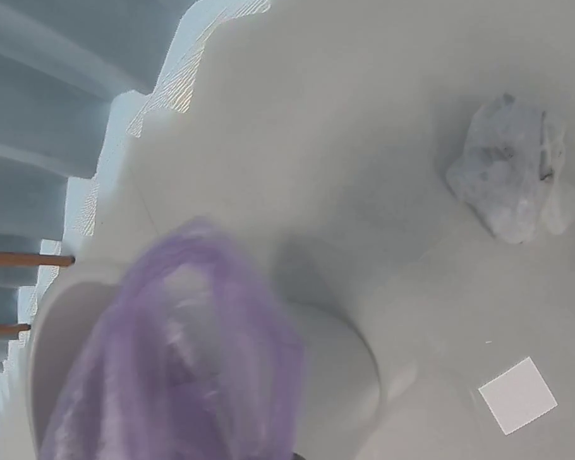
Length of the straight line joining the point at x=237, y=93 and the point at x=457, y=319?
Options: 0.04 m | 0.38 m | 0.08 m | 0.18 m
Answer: 0.38 m
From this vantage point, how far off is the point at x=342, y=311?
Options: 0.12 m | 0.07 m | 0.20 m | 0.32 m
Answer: 0.32 m
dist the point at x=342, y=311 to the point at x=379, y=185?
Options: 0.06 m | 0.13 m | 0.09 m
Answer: 0.13 m
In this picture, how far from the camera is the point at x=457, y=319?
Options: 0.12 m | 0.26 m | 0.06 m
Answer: 0.26 m
